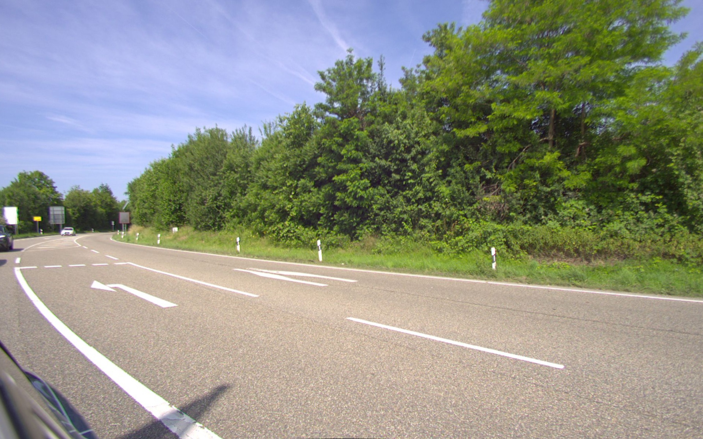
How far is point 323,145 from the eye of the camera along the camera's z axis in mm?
21259

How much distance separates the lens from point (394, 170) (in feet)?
57.4

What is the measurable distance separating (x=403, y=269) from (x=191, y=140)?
27673 millimetres

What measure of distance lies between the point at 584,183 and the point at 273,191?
56.9 feet

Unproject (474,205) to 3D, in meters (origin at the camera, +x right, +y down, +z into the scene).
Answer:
(5.36, -0.53, 15.21)

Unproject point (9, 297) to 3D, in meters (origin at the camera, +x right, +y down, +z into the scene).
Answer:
(-7.10, 1.62, 7.70)

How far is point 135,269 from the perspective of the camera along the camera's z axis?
43.8ft

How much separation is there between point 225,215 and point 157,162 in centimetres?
1814

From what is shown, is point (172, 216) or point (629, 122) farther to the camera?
point (172, 216)

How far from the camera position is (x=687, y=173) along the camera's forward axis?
11.6 metres

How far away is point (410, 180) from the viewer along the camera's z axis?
16.9m

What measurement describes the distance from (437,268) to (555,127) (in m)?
8.25

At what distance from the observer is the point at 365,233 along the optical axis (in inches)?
746

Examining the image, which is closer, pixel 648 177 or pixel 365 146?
pixel 648 177

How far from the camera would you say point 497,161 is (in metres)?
14.8

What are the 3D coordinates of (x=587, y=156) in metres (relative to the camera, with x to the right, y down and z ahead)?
(9.66, -2.40, 14.65)

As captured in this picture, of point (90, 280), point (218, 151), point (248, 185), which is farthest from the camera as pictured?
point (218, 151)

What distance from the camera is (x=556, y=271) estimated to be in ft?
35.7

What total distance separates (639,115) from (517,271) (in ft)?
23.5

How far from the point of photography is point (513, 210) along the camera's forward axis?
14.6 m

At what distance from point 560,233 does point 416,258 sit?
5.30m

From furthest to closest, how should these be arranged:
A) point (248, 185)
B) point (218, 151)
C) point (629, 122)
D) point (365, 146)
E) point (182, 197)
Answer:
point (182, 197) → point (218, 151) → point (248, 185) → point (365, 146) → point (629, 122)

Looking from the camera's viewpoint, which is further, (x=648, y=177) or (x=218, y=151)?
(x=218, y=151)
